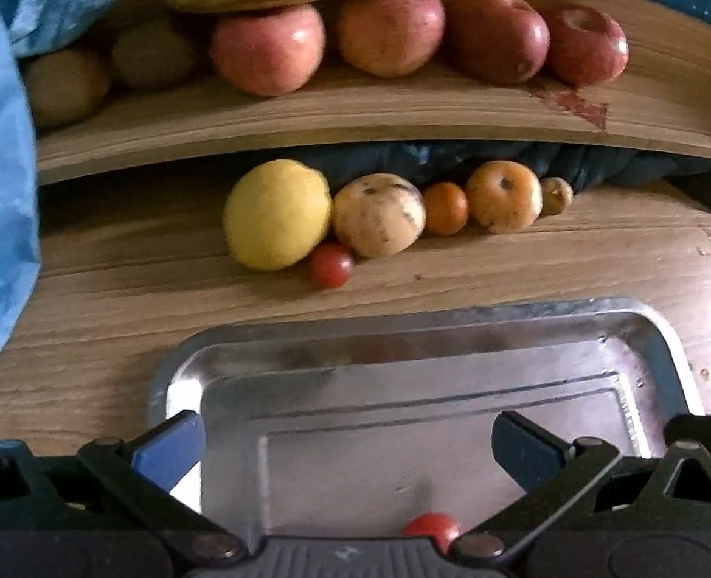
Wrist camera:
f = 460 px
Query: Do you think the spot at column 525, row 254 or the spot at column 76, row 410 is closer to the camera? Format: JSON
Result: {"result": "spot at column 76, row 410"}
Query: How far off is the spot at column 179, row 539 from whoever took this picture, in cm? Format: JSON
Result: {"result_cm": 5.5}
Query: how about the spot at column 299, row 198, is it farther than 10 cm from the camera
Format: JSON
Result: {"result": true}
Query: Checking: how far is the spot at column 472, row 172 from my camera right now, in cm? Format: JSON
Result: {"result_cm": 27.6}
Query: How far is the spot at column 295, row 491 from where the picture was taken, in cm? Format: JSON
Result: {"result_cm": 19.3}
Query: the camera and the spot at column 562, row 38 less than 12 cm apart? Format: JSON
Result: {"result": false}
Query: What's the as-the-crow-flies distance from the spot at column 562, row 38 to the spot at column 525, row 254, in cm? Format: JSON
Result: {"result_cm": 15.2}
